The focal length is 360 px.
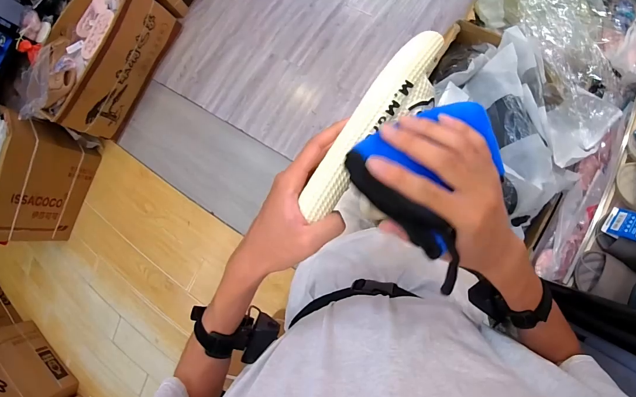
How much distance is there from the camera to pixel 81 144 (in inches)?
66.35

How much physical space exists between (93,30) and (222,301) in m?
1.683

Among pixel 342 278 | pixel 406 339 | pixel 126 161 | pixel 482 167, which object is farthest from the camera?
pixel 126 161

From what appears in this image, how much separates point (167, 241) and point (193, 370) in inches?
57.29

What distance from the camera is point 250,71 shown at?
5.657 ft

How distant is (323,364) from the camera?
30.0 centimetres

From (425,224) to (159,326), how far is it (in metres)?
1.799

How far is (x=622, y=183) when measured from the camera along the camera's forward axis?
0.516 m

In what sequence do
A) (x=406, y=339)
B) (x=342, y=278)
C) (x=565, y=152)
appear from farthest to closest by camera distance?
(x=565, y=152)
(x=342, y=278)
(x=406, y=339)

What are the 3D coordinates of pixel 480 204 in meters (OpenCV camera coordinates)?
(0.125, 0.004, 0.258)

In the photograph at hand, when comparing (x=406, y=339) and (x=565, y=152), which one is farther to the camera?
(x=565, y=152)

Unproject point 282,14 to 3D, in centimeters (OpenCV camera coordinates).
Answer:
(-20.8, -97.5, 172.4)

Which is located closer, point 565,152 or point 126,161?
point 565,152

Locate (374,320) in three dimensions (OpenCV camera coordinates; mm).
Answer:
(57, 126, 353)

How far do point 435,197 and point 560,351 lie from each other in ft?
1.039

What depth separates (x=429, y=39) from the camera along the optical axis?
11.48 inches

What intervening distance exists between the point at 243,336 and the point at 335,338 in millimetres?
122

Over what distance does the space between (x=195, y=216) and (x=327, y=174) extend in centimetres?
147.3

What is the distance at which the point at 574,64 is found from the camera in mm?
680

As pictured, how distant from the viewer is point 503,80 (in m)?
0.683

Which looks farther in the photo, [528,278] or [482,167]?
[528,278]

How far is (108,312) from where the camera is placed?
1755 mm

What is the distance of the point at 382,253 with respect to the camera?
0.548 meters
